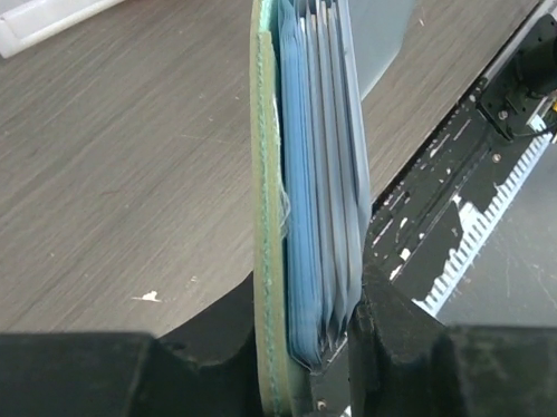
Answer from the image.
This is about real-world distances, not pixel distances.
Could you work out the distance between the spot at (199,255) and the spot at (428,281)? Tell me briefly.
Around 9.7 inches.
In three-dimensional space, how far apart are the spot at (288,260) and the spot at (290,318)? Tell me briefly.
Close to 0.3 inches.
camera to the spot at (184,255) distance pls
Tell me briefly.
Somewhere near 17.1 inches.
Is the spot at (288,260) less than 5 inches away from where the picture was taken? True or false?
True.
